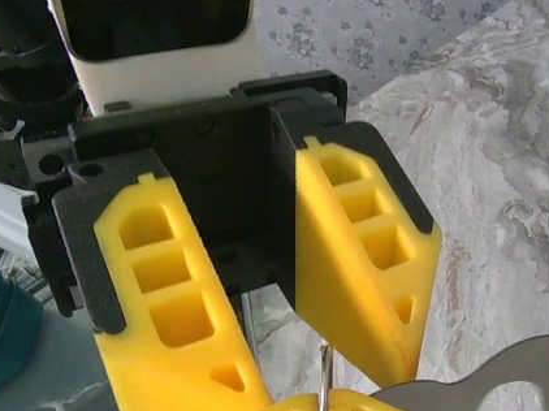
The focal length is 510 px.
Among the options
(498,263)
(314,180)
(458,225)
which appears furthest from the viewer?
(458,225)

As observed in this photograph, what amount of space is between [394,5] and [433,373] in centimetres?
50.0

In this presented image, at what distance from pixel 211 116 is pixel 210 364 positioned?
2.73 inches

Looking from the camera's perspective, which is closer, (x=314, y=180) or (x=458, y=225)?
(x=314, y=180)

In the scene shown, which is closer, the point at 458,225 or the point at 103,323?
the point at 103,323

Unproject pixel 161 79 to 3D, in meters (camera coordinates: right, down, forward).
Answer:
(-0.031, -0.035, 0.146)

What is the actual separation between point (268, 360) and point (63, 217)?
15.78 inches

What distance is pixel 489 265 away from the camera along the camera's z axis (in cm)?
40.3

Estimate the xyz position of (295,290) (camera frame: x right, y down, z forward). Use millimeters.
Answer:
(7, 26, 157)

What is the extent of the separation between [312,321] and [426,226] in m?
0.048

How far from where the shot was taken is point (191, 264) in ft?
0.350

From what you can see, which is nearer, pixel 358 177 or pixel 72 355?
pixel 358 177

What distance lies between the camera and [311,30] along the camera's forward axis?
681 mm

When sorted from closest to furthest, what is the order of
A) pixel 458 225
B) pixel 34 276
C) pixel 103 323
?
pixel 103 323, pixel 458 225, pixel 34 276

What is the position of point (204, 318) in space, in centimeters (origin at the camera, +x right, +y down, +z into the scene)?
(-1.4, 2.3, 10.5)

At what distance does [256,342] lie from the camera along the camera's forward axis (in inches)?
19.92

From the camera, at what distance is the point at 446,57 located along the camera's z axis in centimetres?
63.4

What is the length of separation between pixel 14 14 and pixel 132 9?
7.3 centimetres

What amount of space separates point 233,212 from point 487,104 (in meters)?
0.458

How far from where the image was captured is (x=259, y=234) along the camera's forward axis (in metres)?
0.166

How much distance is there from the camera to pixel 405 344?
103 millimetres

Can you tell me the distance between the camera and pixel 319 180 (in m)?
0.125

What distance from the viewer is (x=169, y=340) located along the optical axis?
104 mm
